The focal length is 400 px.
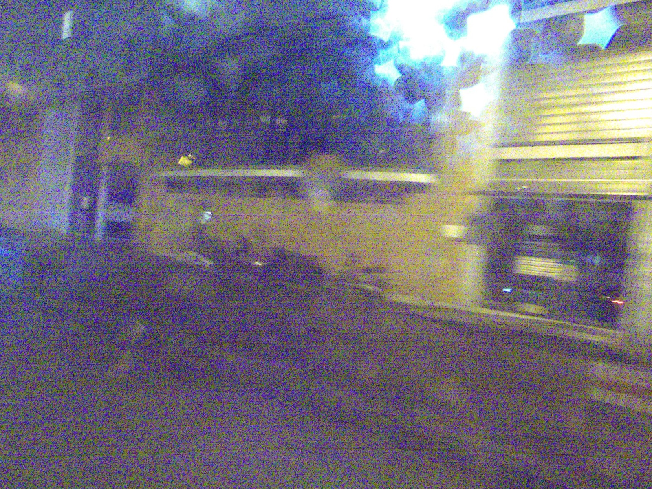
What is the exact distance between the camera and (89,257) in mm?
13649

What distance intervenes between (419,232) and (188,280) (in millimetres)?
6312

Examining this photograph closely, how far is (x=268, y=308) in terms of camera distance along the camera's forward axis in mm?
8074

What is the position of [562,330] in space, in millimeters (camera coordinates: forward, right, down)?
(8765, 5214, 1825)

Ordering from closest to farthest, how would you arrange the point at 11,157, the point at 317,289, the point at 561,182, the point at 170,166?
the point at 561,182
the point at 317,289
the point at 170,166
the point at 11,157

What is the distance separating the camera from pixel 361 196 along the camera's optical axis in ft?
38.5

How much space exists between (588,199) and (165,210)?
1487 cm

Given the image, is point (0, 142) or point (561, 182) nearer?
point (561, 182)

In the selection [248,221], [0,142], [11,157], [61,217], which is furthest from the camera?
[11,157]

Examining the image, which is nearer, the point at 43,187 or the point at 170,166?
the point at 170,166

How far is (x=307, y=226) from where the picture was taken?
12769 mm

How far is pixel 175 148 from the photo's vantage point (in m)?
15.5

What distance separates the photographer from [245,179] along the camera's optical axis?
1357 cm

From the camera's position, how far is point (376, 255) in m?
11.3

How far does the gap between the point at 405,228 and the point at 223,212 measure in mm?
7194

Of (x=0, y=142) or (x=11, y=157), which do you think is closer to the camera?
(x=0, y=142)

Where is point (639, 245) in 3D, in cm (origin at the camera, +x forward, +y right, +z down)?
(821, 643, 3)

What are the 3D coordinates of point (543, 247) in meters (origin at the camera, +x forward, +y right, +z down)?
(9.31, 5.06, 0.06)

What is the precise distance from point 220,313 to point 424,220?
19.5 feet

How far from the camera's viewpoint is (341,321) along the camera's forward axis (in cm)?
768

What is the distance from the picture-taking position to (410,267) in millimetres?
10814

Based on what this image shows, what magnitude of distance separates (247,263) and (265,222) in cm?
150

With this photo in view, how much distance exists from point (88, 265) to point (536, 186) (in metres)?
12.0
